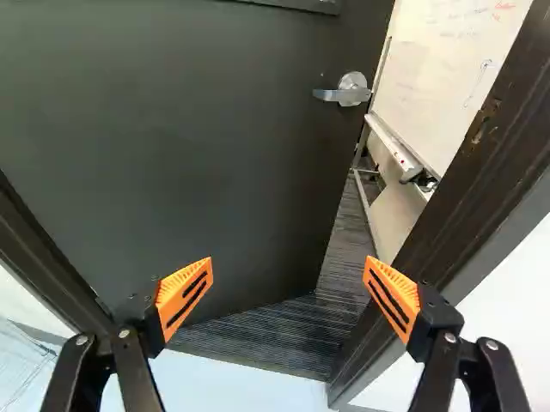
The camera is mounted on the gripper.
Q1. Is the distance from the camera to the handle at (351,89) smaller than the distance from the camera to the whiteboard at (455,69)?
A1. yep

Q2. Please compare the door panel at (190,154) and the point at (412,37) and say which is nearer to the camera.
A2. The door panel at (190,154), it seems.

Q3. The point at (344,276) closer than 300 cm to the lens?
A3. yep

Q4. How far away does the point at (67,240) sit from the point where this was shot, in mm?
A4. Roughly 555 mm.

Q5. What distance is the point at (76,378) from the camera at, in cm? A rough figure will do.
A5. It's roughly 8 cm from the lens.

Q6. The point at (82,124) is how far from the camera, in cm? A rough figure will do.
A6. Roughly 42 cm.

